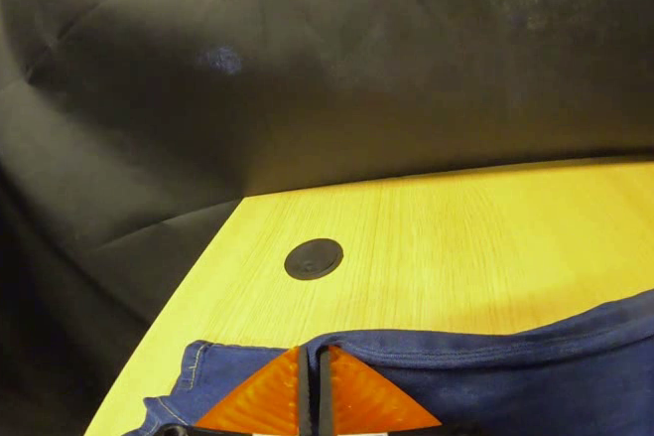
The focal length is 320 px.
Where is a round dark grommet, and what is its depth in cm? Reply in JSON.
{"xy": [313, 258], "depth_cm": 27.5}
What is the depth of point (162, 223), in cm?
41.9
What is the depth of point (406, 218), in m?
0.290
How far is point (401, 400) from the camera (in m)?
0.091
